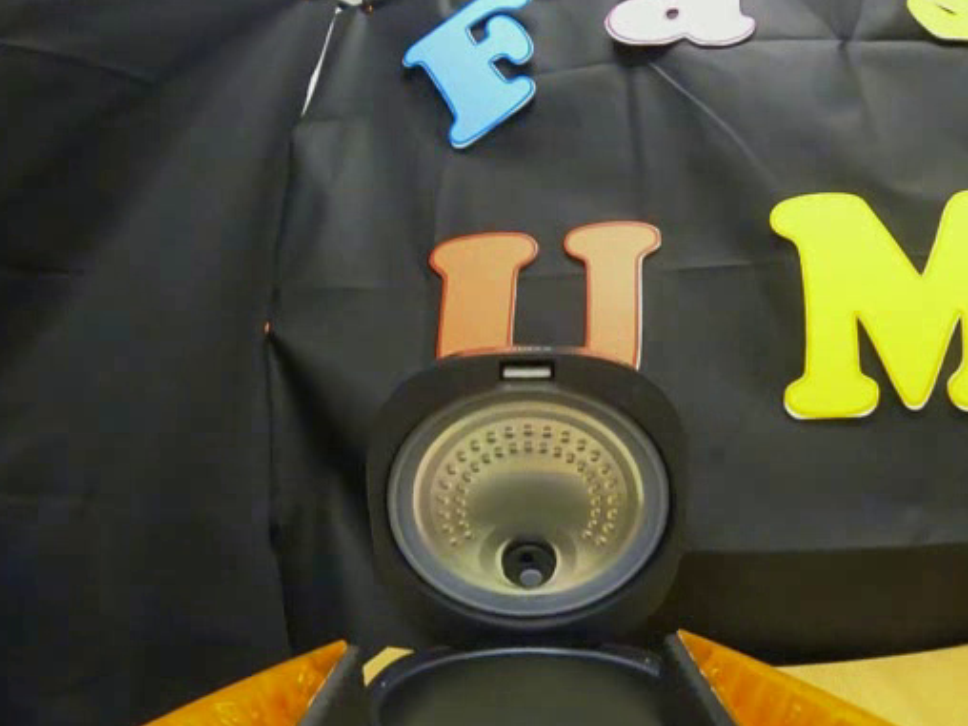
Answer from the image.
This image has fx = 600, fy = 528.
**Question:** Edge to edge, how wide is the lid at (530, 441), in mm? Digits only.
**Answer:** 201

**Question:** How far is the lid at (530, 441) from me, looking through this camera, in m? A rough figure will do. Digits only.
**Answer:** 0.38

